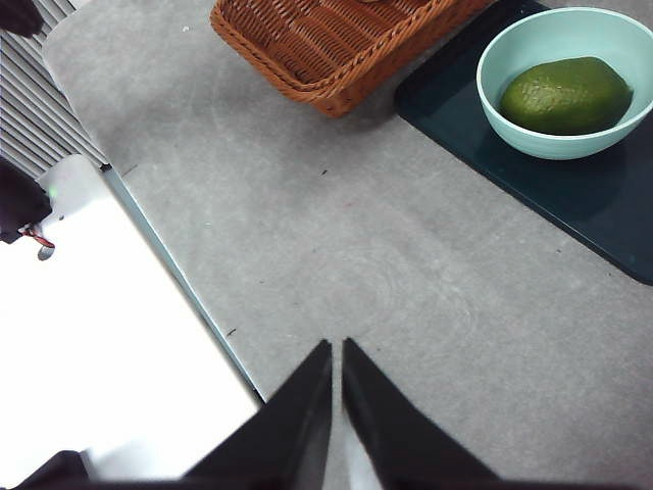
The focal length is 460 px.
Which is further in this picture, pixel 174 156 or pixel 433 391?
pixel 174 156

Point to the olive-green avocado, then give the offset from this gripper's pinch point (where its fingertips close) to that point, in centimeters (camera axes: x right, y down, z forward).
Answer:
(566, 94), offset (15.8, -13.2, 19.4)

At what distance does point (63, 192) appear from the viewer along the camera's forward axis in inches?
18.86

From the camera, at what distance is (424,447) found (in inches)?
2.87

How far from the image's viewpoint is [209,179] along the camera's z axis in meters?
0.44

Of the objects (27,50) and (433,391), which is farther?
(27,50)

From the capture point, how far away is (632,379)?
27.7 cm

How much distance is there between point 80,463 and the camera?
0.34m

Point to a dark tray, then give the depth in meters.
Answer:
(460,121), 0.387 meters

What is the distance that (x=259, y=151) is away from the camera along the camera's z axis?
438 mm

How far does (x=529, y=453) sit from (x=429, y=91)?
29.5 cm

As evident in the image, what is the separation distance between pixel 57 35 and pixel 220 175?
39.6 cm

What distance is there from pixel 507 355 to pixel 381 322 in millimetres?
87

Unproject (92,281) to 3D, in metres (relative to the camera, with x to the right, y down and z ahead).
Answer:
(-0.219, 0.034, 0.418)

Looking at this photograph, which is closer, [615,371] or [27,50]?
[615,371]

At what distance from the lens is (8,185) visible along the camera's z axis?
42.5cm

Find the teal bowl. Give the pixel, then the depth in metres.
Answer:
(509, 61), 0.356 metres

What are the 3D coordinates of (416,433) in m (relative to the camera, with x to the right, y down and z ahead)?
(0.014, 0.032, 0.077)

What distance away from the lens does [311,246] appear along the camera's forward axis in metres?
0.38

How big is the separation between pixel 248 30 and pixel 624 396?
1.479 feet
